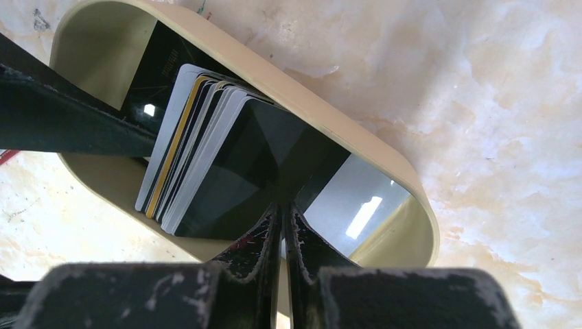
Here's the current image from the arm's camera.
> Given the spot at column 302, row 226 and the spot at column 494, row 203, return the one closer to the camera. Answer in a sentence.
The spot at column 302, row 226 is nearer the lens.
> how far is the spot at column 528, row 126 from the spot at column 191, row 217 in real life
A rough figure will do. Tell me briefly.
Roughly 7 inches in a straight line.
> What's the depth to the spot at column 543, row 101? A rough figure will do. Tell me briefly.
5 inches or so.
> Less than 3 inches from the camera: is that where the spot at column 191, row 217 is? (yes/no)
No
> distance camera the spot at column 97, row 219
A rough figure will do. Answer in a sentence.
That's 9 inches.
> what depth is the spot at column 367, row 70 at
A rough figure will do. Answer in a sentence.
The camera is 6 inches from the spot at column 367, row 70.
> How far from the camera would you say the spot at column 528, row 126 is? A rough figure will do. Answer in a sentence.
It's 5 inches away.
